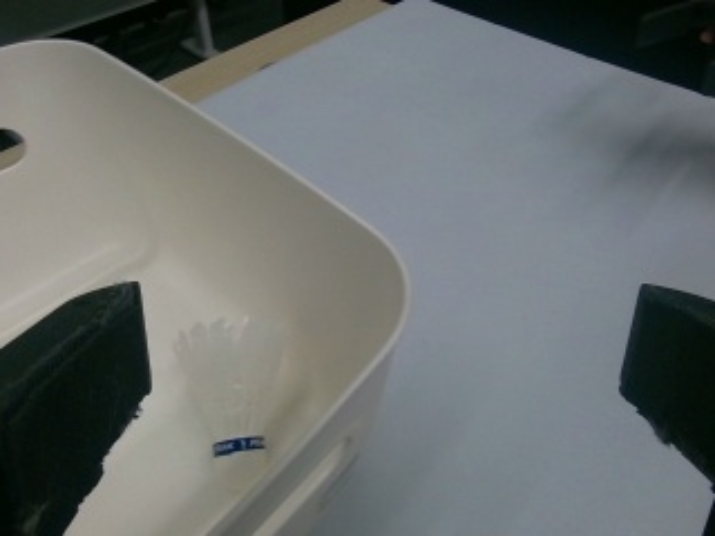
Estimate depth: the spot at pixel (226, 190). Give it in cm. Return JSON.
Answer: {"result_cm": 23.0}
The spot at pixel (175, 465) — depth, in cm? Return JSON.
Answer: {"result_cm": 25.4}
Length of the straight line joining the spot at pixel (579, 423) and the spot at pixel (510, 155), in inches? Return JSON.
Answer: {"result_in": 10.1}
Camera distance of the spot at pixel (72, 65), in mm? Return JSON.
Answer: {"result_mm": 254}
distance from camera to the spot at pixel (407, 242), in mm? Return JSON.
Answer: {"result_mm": 378}
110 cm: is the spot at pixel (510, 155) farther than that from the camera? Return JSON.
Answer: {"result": false}
